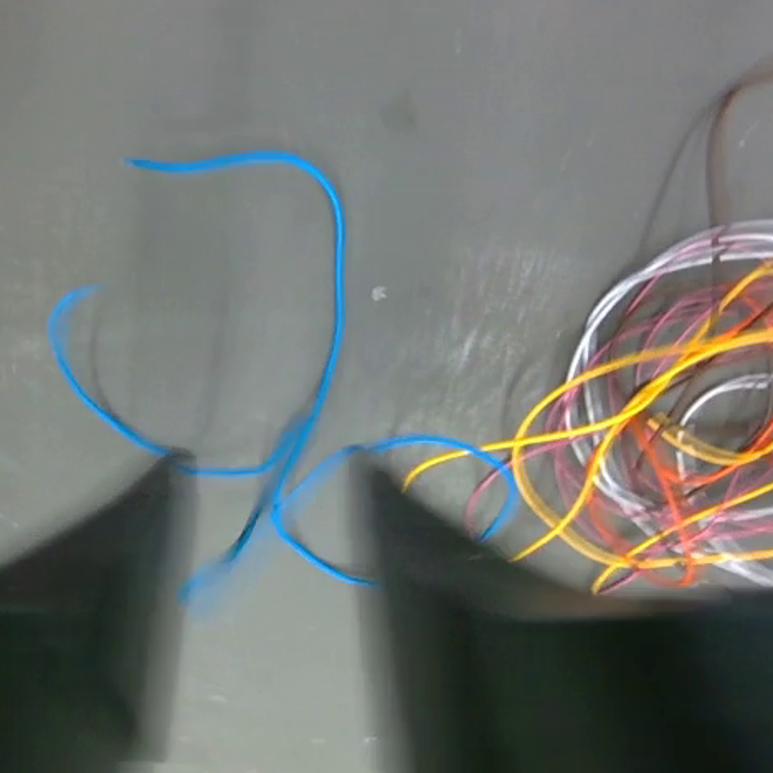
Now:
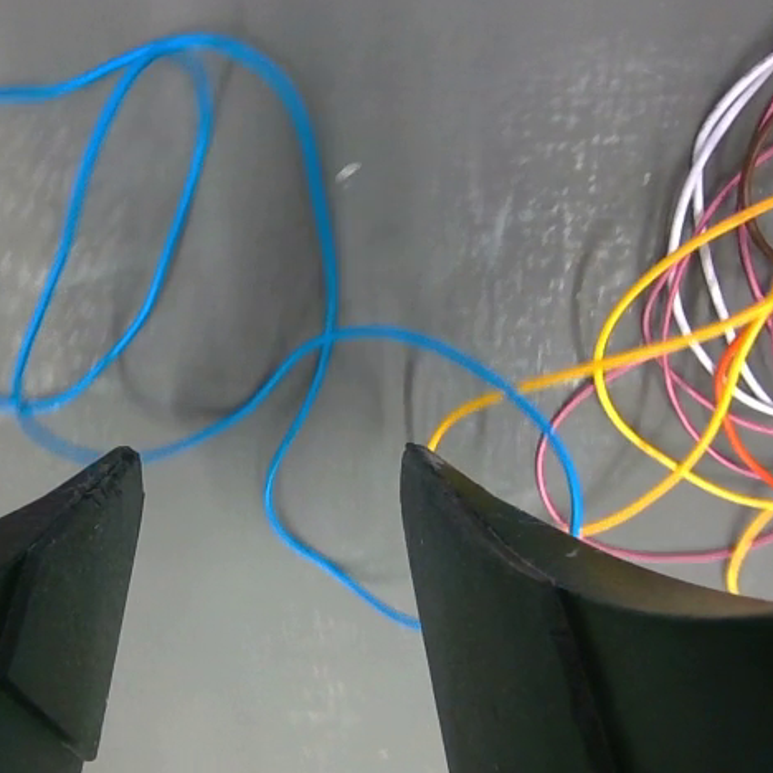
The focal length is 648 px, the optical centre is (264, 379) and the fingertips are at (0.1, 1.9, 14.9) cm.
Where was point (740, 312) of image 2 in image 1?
[601, 424]
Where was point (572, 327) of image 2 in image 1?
[501, 420]
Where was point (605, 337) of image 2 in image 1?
[523, 429]
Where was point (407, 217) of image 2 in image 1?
[409, 329]
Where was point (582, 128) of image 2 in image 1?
[524, 298]
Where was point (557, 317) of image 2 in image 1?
[493, 412]
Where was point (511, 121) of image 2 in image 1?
[484, 284]
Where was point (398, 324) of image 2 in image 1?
[392, 399]
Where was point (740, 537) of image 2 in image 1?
[592, 584]
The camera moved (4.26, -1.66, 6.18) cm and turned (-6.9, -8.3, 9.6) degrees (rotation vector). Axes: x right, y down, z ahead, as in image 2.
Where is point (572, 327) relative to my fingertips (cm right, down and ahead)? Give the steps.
In image 1: (501, 420)
Lens distortion: small
With the camera's turn undone = (501, 420) rotated by (6.9, 8.3, -9.6) degrees = (612, 291)
Shift in x = 612 − 572 = 40 px
Pixels from centre = 612 − 264 = 348 px
Depth = (focal length × move right − pixels from centre × move ahead) ÷ shift = (648 × 4.26 − 348 × 6.18) ÷ 40 = (2760.48 − 2150.64) ÷ 40 = 609.84 ÷ 40 = 15.2 cm
Right of the camera = (x − centre x) × depth ÷ focal length = (572 − 264) × 15.2 ÷ 648 = 7.2 cm
Down from the camera = (y − centre y) × depth ÷ focal length = (327 − 379) × 15.2 ÷ 648 = -1.2 cm
From the fingertips = (right, down, depth) − fingertips = (7.2, -1.2, 15.2) − (0.1, 1.9, 14.9) = (7.1, -3.1, 0.3) cm
Would the fingertips close on that exact spot? no
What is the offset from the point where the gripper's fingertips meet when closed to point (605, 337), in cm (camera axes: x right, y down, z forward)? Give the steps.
In image 1: (523, 429)
Lens distortion: small
With the camera's turn undone = (523, 429) rotated by (6.9, 8.3, -9.6) degrees = (638, 296)
Shift in y = 296 − 337 = -41 px
Pixels from centre = 296 − 379 = -83 px
Depth = (focal length × move down − pixels from centre × move ahead) ÷ shift = (648 × (-1.66) − (-83) × 6.18) ÷ (-41) = (-1075.68 − (-512.94)) ÷ (-41) = -562.74 ÷ (-41) = 13.7 cm
Right of the camera = (x − centre x) × depth ÷ focal length = (605 − 264) × 13.7 ÷ 648 = 7.2 cm
Down from the camera = (y − centre y) × depth ÷ focal length = (337 − 379) × 13.7 ÷ 648 = -0.9 cm
From the fingertips = (right, down, depth) − fingertips = (7.2, -0.9, 13.7) − (0.1, 1.9, 14.9) = (7.1, -2.8, -1.2) cm
Would the fingertips close on that exact spot? no
